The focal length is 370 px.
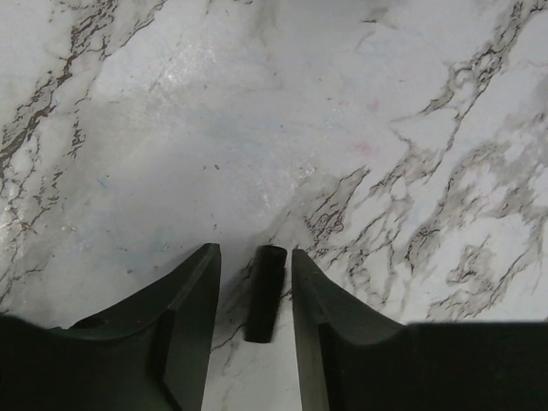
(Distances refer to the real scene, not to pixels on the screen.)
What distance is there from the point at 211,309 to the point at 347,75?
4.46 inches

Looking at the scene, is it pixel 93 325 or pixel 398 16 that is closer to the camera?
pixel 93 325

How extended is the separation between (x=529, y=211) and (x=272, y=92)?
6.60 inches

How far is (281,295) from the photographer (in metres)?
0.165

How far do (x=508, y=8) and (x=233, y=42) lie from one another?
0.484 ft

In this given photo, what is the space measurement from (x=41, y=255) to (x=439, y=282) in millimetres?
185

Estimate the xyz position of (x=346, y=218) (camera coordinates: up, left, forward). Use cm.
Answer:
(-0.6, -3.3, 17.3)

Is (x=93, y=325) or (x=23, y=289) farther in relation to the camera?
(x=23, y=289)

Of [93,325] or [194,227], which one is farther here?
[194,227]

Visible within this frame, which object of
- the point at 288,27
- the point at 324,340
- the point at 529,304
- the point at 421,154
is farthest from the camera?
the point at 529,304

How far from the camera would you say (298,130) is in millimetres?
160

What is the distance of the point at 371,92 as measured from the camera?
170 millimetres

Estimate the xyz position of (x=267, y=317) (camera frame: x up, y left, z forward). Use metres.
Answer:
(-0.048, 0.003, 0.161)

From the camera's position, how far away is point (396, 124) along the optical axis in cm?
17.6

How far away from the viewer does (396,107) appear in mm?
176

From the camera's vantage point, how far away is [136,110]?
13.6cm

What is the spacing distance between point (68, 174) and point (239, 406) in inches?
4.79

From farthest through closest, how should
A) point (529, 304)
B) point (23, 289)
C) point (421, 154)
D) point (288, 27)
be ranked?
point (529, 304) > point (421, 154) > point (288, 27) > point (23, 289)

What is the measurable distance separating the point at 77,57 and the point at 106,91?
1.4 centimetres

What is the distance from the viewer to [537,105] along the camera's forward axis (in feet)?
0.681

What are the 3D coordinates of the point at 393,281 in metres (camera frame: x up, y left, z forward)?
(-0.038, -0.059, 0.187)

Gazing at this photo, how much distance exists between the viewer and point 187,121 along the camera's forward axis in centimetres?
14.3

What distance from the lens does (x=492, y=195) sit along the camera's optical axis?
0.204 m
